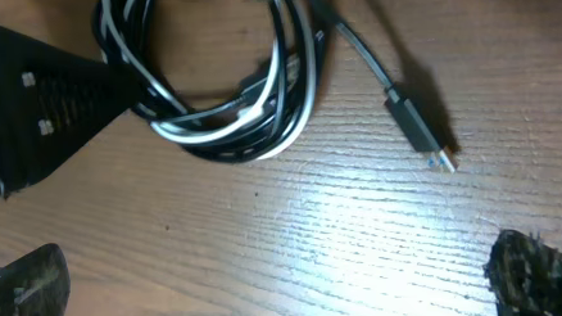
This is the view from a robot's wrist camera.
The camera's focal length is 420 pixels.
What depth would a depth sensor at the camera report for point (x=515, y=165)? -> 17.6 cm
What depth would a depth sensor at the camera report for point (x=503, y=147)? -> 17.6 cm
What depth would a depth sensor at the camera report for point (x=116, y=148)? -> 26.0 cm
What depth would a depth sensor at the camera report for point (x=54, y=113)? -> 16.6 cm
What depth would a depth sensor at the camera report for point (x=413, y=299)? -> 20.9 cm
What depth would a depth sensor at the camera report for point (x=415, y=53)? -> 17.9 cm
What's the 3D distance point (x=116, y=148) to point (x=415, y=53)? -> 18.5 cm
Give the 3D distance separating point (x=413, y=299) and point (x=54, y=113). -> 18.5 cm
